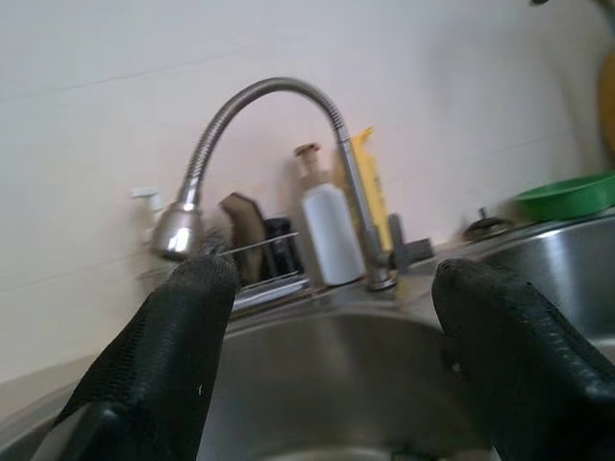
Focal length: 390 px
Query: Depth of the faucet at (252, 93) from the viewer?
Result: around 39.5 centimeters
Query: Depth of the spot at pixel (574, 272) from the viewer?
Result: around 50.8 centimeters
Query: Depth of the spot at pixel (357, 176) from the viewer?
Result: around 47.0 centimeters
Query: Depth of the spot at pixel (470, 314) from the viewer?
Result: around 8.4 centimeters
